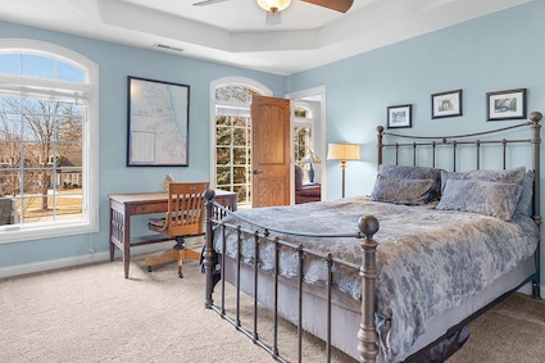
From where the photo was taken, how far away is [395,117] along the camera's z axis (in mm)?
4398

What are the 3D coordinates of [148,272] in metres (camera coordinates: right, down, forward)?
(-1.31, 0.96, 3.98)

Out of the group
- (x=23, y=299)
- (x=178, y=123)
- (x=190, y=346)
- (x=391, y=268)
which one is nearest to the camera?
(x=391, y=268)

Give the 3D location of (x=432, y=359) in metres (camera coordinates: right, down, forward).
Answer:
(0.95, 1.05, 2.16)

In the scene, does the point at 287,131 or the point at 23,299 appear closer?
the point at 23,299

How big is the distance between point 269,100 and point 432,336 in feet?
13.8

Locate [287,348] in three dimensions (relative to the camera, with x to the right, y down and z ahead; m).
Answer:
(0.10, 1.07, 2.39)

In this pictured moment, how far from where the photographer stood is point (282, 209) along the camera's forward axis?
10.3 ft

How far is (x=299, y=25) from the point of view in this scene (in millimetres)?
4483

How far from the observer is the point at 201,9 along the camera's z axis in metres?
4.06

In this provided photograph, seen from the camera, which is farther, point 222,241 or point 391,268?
point 222,241

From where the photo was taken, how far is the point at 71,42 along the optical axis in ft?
13.8

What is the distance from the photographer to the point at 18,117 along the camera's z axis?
407cm

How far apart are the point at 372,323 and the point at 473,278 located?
930 mm

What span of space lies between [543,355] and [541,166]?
168 cm

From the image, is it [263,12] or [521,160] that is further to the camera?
[263,12]

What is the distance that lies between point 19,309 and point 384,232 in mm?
2898

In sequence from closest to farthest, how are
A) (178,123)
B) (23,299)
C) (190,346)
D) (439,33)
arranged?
(190,346) → (23,299) → (439,33) → (178,123)

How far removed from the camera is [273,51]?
4.78 m

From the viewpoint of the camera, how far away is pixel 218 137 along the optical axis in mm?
5826

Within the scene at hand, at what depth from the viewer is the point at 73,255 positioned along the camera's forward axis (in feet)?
14.1

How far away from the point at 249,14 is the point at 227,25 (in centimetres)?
43

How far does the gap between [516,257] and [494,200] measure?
0.46 metres
